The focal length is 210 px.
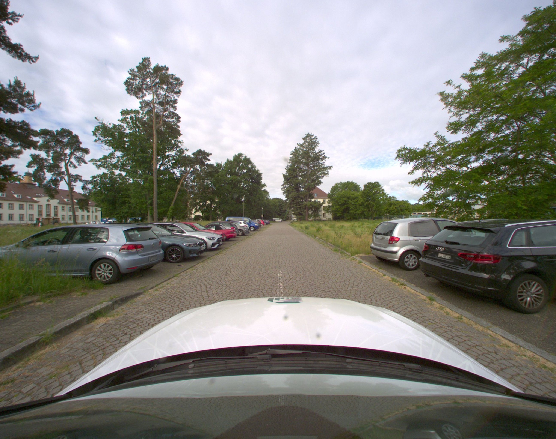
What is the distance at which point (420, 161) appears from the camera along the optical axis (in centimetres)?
978

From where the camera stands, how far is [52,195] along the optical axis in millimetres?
43892

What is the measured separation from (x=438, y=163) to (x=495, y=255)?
786cm

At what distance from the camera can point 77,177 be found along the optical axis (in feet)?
155

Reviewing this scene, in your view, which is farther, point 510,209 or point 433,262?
point 510,209

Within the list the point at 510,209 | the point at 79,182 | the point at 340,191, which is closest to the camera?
the point at 510,209

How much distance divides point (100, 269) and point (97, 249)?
1.59 ft

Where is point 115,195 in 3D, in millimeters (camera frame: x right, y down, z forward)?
(-51424, -6975, 64202)

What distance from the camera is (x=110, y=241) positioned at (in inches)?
208

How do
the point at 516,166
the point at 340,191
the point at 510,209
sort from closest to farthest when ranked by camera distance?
the point at 510,209 → the point at 516,166 → the point at 340,191

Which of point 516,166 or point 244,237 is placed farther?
point 244,237

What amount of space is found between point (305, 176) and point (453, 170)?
200 feet

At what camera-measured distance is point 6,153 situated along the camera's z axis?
5881 millimetres

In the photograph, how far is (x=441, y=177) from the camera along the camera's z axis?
9341mm

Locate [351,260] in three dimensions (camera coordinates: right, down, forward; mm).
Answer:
(2602, 1561, 7741)

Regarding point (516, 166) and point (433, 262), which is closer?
point (433, 262)

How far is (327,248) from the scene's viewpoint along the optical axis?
10.8m

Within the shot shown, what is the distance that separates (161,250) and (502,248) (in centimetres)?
795

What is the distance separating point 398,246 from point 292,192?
64.5m

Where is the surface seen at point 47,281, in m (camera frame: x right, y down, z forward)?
(-4.60, 1.23, 4.08)

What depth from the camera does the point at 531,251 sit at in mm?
3375

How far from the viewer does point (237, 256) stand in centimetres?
872

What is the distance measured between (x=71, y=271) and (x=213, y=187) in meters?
64.1
